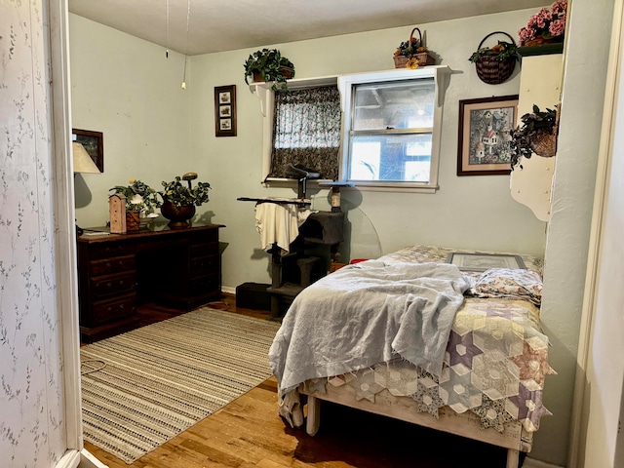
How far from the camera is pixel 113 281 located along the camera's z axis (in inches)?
128

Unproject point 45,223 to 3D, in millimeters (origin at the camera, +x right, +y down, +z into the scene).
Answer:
(-782, -30, 1284)

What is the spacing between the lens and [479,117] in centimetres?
329

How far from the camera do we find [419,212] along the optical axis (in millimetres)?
3572

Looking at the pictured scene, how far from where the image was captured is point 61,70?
1.33m

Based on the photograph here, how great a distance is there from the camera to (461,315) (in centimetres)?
171

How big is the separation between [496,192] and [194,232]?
256 cm

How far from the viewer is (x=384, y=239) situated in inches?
147

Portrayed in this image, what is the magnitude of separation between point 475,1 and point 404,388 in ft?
8.72

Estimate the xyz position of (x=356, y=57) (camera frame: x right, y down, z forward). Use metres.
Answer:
(0.38, -1.50, 3.71)

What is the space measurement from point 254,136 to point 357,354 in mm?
2953

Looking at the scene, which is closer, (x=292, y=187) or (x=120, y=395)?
(x=120, y=395)

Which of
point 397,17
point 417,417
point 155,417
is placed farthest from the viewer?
point 397,17

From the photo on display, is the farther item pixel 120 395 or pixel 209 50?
pixel 209 50

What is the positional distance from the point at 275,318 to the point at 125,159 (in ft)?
6.53

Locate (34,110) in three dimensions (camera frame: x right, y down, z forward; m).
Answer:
(-0.77, -0.34, 1.22)

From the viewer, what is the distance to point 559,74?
2.12m

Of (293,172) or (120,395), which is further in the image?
(293,172)

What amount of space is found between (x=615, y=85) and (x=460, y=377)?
1.14 m

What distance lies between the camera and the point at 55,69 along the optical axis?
1314 millimetres

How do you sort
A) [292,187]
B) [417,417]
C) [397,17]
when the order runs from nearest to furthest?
[417,417] → [397,17] → [292,187]

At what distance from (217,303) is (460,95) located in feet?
9.25

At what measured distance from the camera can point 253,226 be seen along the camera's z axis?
4422mm
